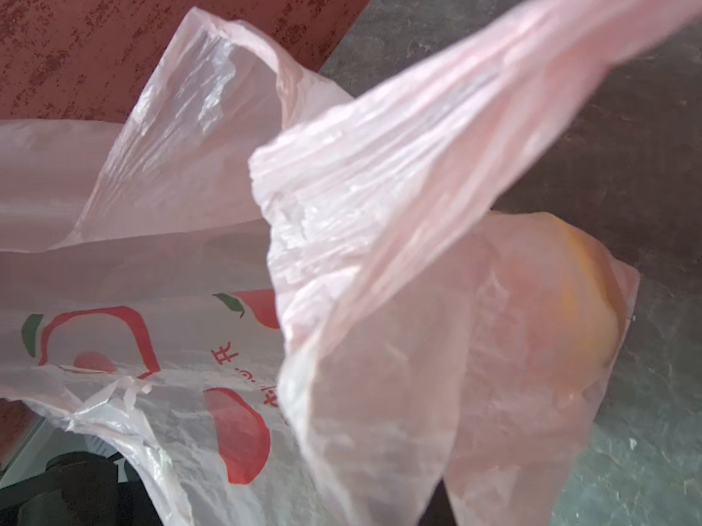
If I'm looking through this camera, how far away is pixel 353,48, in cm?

55.6 cm

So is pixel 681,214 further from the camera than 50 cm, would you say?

no

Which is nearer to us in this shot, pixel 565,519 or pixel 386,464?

pixel 386,464

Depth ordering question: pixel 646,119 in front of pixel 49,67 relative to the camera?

yes

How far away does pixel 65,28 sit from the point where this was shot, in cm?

45.2 cm

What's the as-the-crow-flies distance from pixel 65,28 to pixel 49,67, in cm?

4.4 cm

